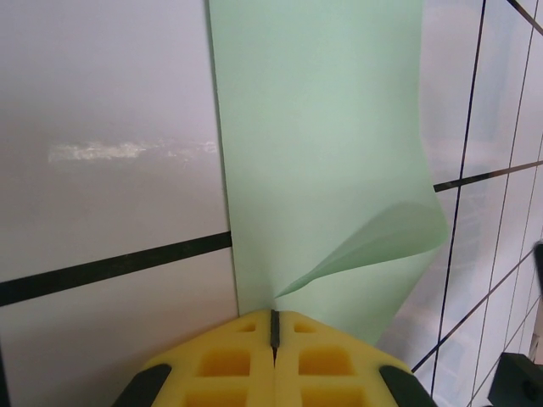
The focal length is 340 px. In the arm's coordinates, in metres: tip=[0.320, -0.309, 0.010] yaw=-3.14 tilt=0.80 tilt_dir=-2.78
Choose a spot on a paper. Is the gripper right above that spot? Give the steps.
Paper: at (322, 153)
Where the gripper would land: (267, 323)
Gap right in the image ≈ 0.021 m
Gap up in the image ≈ 0.047 m
Image right, in the arm's axes = (cos(yaw), sin(yaw)) = (cos(-3.14), sin(-3.14)) = (-1.000, -0.002)
Image up, in the arm's axes = (-sin(yaw), cos(yaw)) = (0.002, -1.000)
Move = gap right · image right + gap up · image up = 0.021 · (-1.000, -0.002) + 0.047 · (0.002, -1.000) = (-0.021, -0.047) m
Target = tip + move = (0.320, -0.309) + (-0.021, -0.047) = (0.299, -0.356) m
Distance to move = √((-0.021)² + (-0.047)²) = 0.051 m
Lined up (within 0.02 m)? 0.051 ≥ 0.02, so no
